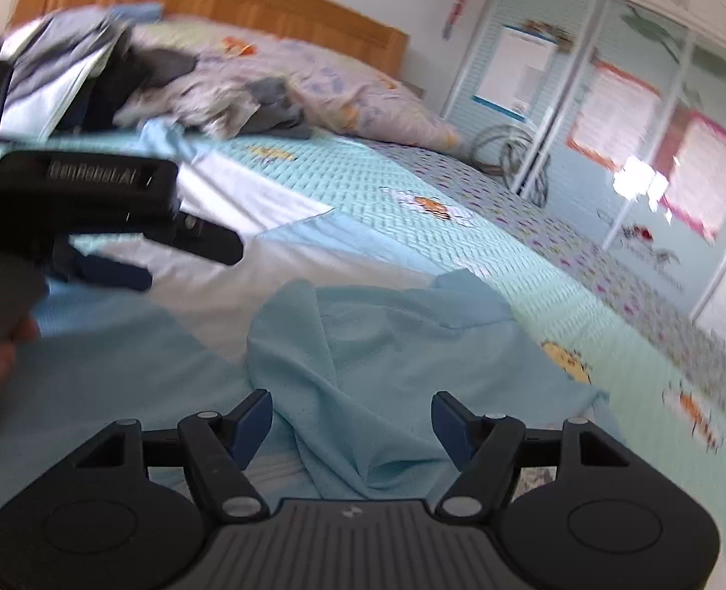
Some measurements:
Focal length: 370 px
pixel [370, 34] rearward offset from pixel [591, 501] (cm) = 139.7
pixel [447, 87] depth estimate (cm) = 223.7
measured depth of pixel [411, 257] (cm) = 41.6
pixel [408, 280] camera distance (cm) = 35.8
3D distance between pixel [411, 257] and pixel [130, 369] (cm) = 31.3
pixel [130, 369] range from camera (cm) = 17.1
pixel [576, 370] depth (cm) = 34.1
